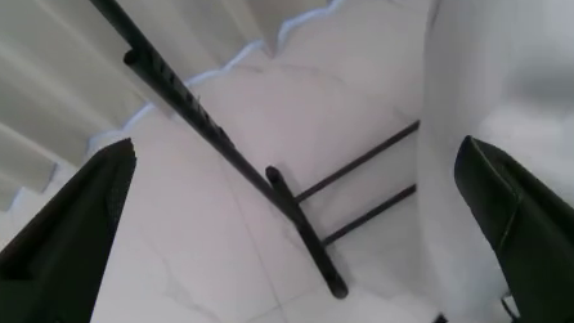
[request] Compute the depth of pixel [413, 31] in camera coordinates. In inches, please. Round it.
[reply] About 51 in
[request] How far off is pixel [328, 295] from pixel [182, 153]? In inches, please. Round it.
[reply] About 25 in
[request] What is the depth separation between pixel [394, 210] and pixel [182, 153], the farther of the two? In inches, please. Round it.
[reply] About 10 in
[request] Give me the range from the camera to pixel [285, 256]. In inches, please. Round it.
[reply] About 43 in
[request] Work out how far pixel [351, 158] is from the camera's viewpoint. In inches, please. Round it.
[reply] About 46 in
